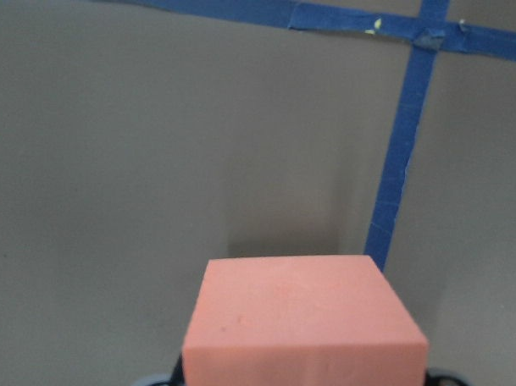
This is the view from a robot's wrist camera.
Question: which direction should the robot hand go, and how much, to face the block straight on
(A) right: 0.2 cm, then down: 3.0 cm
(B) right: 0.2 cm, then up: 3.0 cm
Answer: B

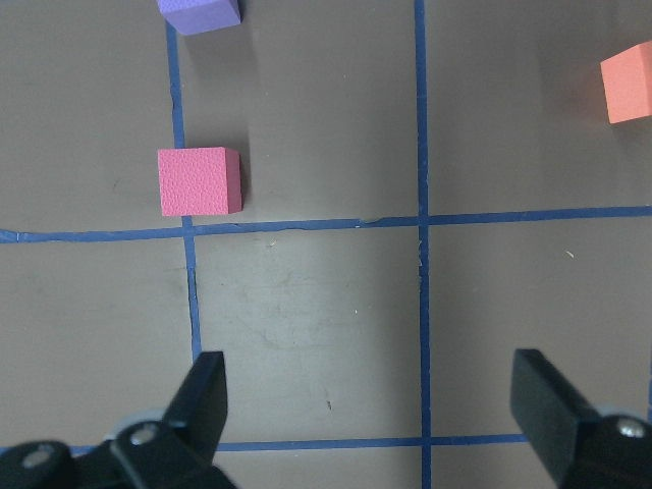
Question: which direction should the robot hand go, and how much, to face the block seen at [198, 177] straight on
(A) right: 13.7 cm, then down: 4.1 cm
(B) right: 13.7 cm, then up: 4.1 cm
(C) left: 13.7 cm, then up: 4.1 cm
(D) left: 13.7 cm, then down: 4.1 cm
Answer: C

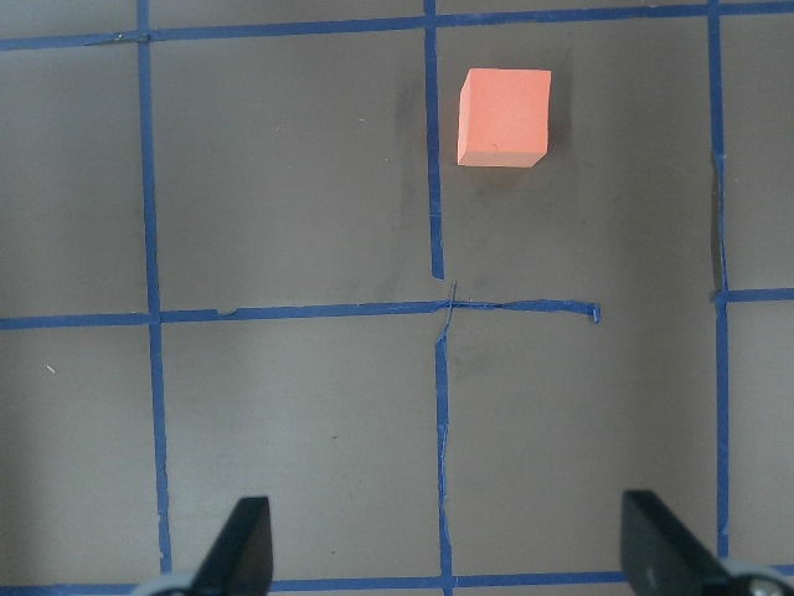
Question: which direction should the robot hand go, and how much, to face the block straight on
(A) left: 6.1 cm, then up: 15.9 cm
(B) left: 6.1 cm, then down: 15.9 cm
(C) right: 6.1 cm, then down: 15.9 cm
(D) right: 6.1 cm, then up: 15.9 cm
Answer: D

